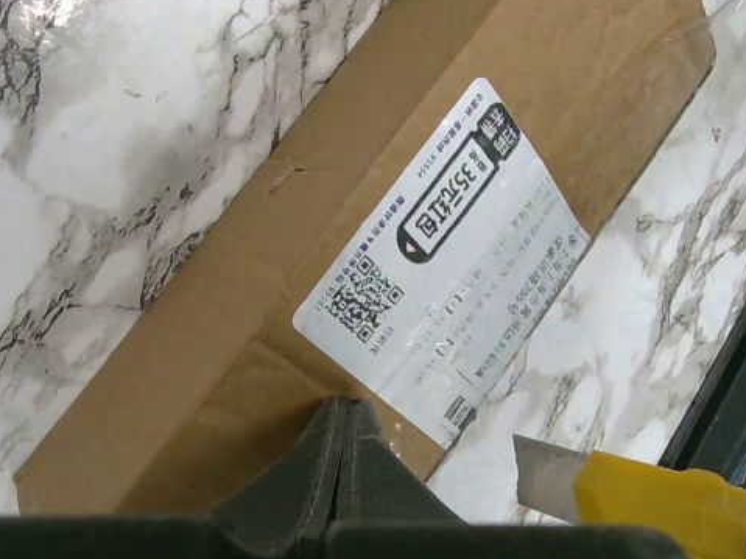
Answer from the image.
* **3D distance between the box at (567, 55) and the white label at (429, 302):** 7 centimetres
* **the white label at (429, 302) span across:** 7 centimetres
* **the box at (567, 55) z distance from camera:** 16 centimetres
